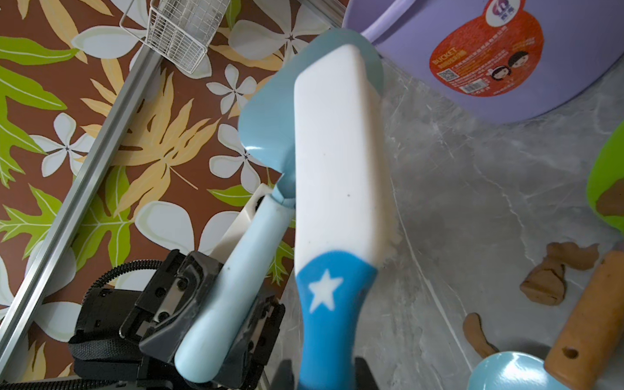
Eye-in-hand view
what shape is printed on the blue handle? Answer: a white star
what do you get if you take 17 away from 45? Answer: 28
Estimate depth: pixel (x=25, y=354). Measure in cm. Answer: 50 centimeters
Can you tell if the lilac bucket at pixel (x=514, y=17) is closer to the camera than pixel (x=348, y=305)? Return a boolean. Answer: false
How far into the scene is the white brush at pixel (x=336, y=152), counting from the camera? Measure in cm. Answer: 11 centimeters
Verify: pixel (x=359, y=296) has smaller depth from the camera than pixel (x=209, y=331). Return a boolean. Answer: true
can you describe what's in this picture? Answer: a close view of a white-headed brush and a teal scoop-like tool, with a purple bucket, a leafy floral surface and a grey marbled surface around them.
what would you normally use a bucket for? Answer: it's for holding or carrying water and other things.
